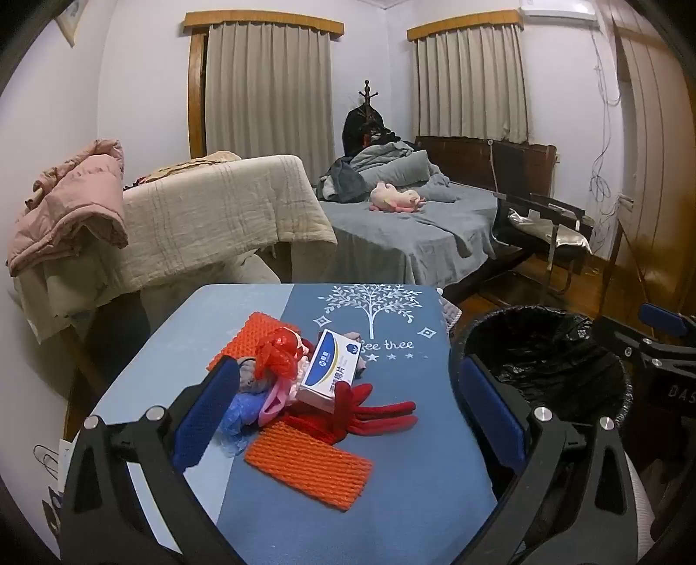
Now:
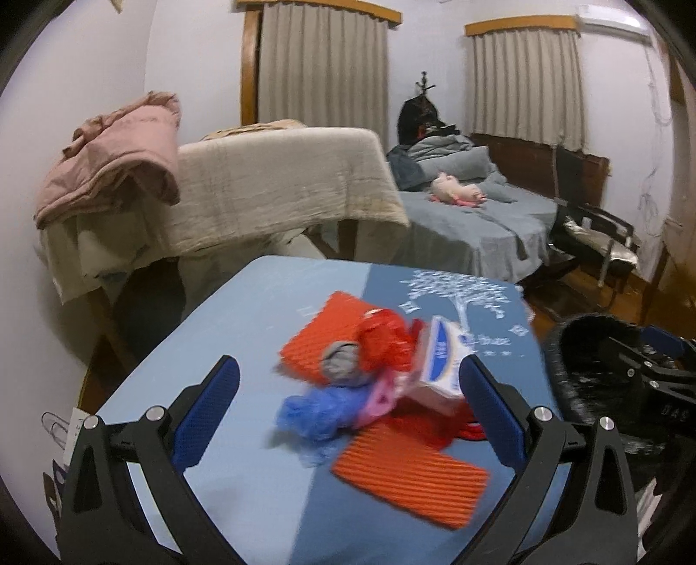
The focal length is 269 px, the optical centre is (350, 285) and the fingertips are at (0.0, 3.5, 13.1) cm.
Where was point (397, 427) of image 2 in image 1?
[293, 423]
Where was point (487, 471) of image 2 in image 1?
[367, 461]
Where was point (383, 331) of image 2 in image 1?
[268, 347]
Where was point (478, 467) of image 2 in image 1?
[363, 458]
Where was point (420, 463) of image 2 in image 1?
[311, 453]
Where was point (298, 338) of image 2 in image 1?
[220, 355]
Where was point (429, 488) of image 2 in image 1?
[318, 474]
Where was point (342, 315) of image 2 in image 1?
[257, 333]
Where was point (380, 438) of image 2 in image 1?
[280, 433]
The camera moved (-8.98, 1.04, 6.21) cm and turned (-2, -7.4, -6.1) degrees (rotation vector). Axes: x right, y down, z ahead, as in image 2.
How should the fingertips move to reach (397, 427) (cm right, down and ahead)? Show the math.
In image 1: (293, 423)
Lens distortion: too large to triangulate
Depth by eye: about 22.5 cm
Right of the camera: about 4.5 cm
Down from the camera: about 13.3 cm
From the fingertips = (right, down, depth) - fingertips = (4.5, 13.3, 22.5) - (0.0, 3.5, 13.1) = (4.5, 9.8, 9.4) cm
Between the fingers? no
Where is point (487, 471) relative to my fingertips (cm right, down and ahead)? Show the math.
In image 1: (367, 461)
Lens distortion: too large to triangulate
Depth by eye: about 17.7 cm
Right of the camera: about 12.6 cm
Down from the camera: about 17.1 cm
From the fingertips = (right, down, depth) - fingertips = (12.6, 17.1, 17.7) - (0.0, 3.5, 13.1) = (12.6, 13.6, 4.6) cm
Between the fingers? no
